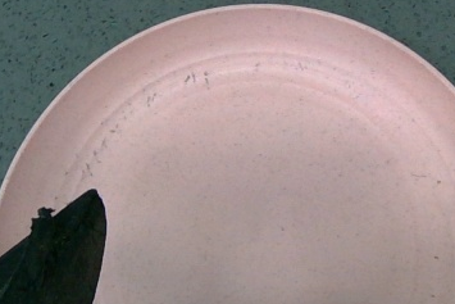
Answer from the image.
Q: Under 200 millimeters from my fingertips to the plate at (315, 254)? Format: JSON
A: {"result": true}
